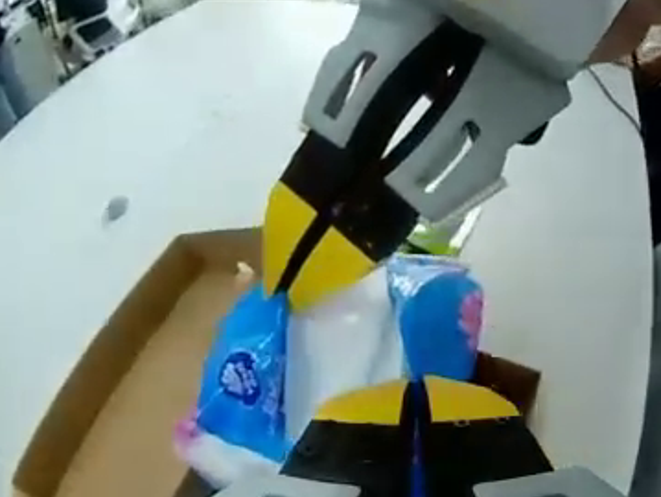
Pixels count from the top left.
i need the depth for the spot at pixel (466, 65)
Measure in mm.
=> It's 114 mm away.
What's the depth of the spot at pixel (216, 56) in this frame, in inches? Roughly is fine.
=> 27 in or so.
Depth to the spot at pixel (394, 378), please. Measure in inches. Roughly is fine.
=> Depth: 5 in.
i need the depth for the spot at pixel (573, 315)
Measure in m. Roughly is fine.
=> Around 0.29 m.
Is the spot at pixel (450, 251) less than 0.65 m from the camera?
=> yes
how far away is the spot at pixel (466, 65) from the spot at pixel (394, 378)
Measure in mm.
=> Around 110 mm, point to point.
